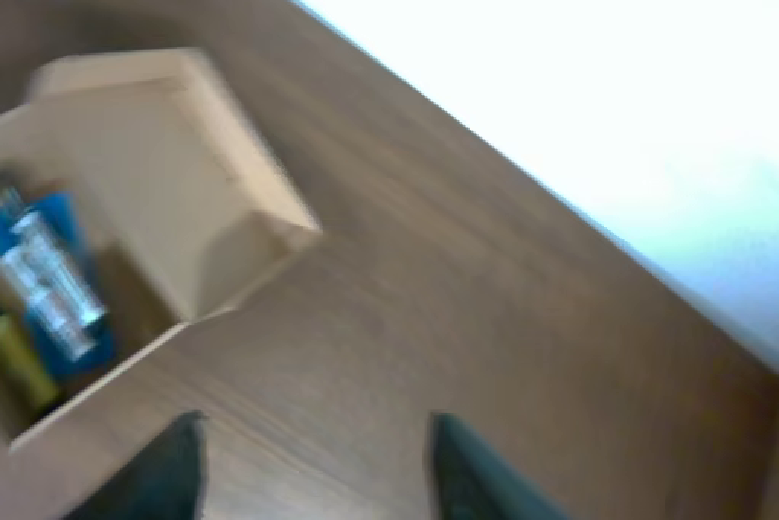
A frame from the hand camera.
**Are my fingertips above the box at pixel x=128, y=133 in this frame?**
no

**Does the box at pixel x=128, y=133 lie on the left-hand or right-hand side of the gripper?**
left

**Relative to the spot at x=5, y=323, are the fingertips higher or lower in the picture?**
lower

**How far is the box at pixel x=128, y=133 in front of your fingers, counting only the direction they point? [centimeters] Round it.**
33 cm

